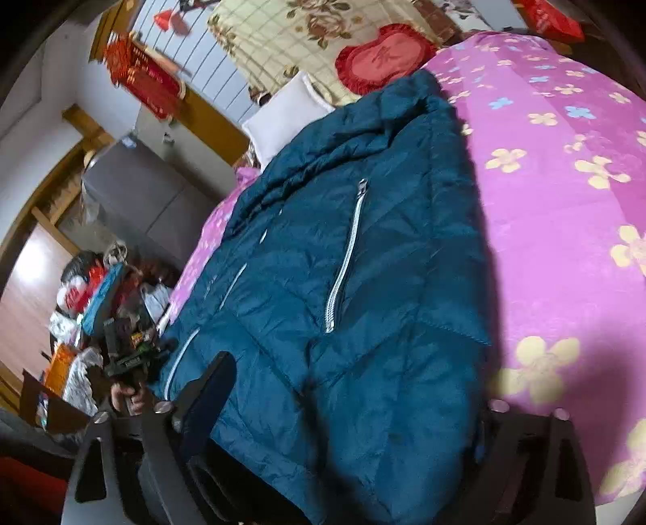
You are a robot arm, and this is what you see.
[request] Do you think the jacket seen at (363, 263) or the spot seen at (141, 194) is closer to the camera?
[reply] Should be the jacket.
[request] How far away does the surface at (436, 88) sit from the point where this was shot?
[reply] Roughly 249 mm.
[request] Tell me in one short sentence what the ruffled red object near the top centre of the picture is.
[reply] It is a red cushion with a ruffled edge.
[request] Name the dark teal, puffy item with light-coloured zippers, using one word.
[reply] Jacket
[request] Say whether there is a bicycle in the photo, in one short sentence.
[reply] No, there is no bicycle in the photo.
[request] What distance separates the surface at (148, 324) from the camera?
[reply] Roughly 1275 mm from the viewpoint.
